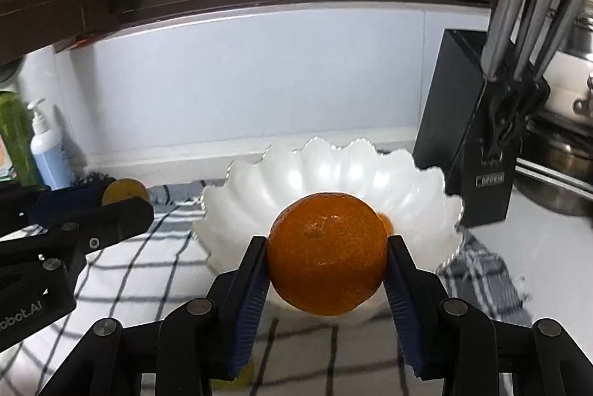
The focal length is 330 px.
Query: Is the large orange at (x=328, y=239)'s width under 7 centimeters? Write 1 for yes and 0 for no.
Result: 1
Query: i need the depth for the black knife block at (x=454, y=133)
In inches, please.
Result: 14.2
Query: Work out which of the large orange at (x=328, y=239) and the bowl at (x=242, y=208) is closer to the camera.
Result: large orange
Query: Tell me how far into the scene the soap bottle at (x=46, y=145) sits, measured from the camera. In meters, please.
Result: 0.386
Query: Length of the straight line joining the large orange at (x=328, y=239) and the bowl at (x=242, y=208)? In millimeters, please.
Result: 313
